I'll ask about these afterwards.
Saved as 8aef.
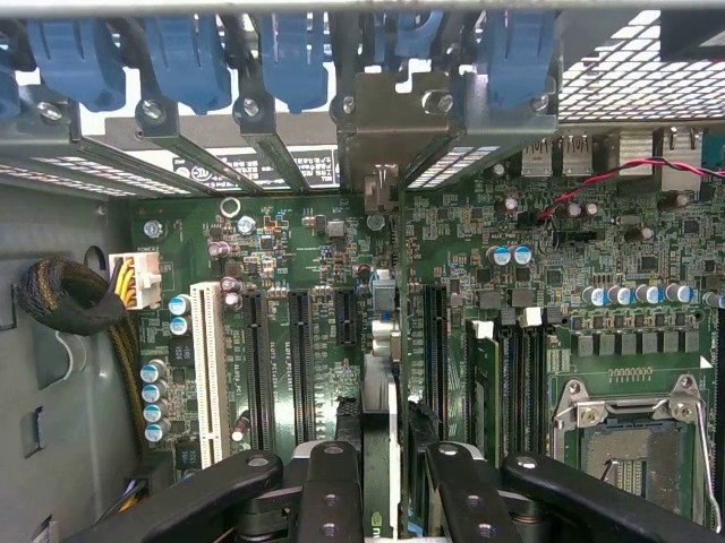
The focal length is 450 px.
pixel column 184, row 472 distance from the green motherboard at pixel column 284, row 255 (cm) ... 11.1
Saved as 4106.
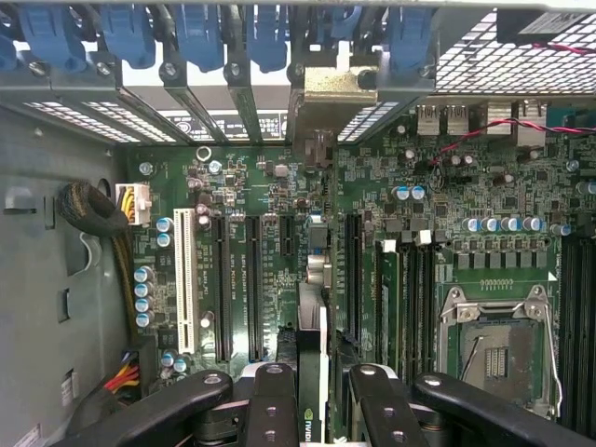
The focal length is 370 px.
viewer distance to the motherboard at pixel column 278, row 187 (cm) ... 22.7
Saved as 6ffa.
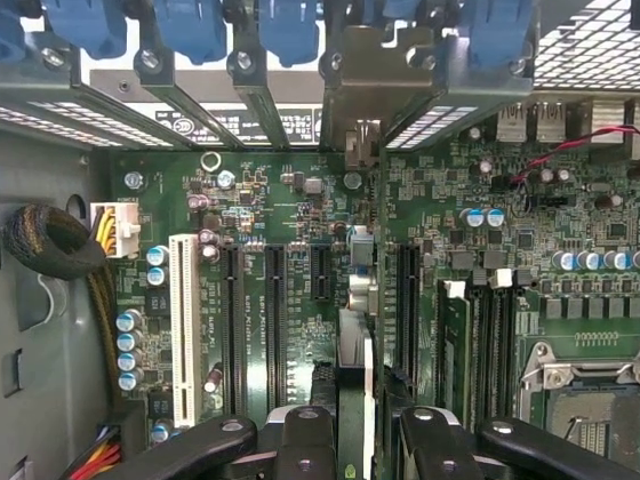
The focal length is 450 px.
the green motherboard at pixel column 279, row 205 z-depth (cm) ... 20.9
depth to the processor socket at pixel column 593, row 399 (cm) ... 21.6
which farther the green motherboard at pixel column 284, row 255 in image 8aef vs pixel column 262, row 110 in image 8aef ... green motherboard at pixel column 284, row 255 in image 8aef
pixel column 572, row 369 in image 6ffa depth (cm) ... 21.4
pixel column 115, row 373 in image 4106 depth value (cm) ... 19.2
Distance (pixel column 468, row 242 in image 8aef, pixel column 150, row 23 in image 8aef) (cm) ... 15.8
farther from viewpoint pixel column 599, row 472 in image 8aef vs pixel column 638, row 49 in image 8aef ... pixel column 599, row 472 in image 8aef
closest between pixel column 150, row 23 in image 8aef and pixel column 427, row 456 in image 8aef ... pixel column 150, row 23 in image 8aef
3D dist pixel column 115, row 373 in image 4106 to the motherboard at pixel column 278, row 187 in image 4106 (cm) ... 13.7
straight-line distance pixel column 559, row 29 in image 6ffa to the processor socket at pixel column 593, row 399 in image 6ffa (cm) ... 18.3
